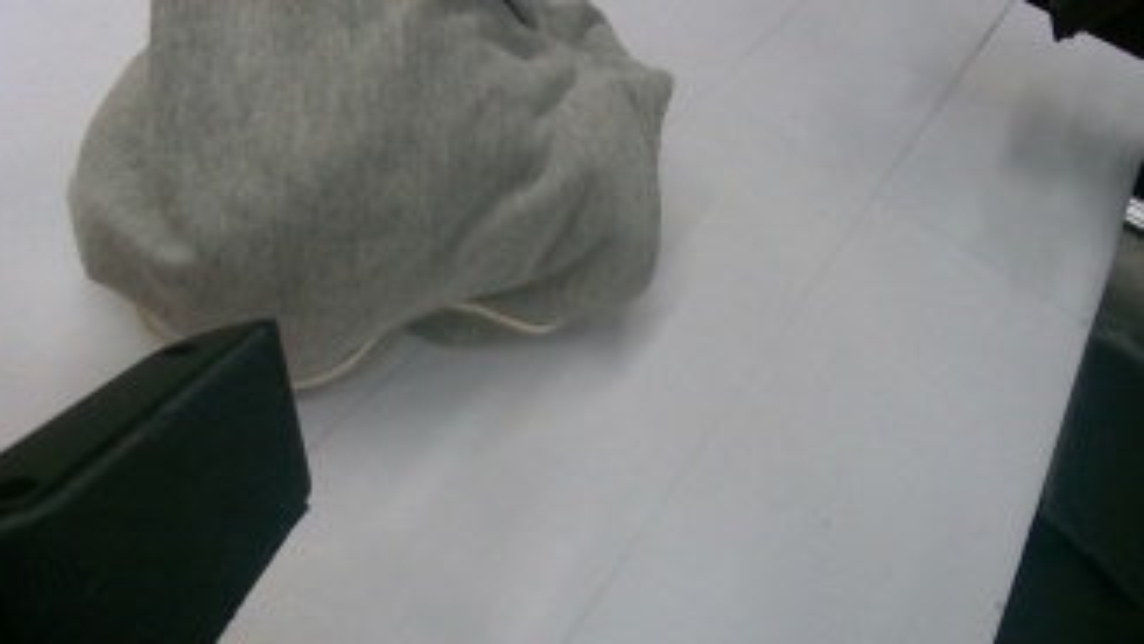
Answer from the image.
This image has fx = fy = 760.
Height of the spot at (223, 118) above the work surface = 3.3 inches
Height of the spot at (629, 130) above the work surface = 2.5 inches
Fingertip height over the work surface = 4.8 inches
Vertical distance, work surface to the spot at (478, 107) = 3.3 inches
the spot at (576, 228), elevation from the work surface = 1.9 inches
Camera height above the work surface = 8.1 inches
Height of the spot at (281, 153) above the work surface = 3.2 inches
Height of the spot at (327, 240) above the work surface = 2.6 inches
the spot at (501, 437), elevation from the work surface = 0.0 inches
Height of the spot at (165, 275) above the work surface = 2.3 inches
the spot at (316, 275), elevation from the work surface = 2.3 inches
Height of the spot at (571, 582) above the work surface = 0.0 inches
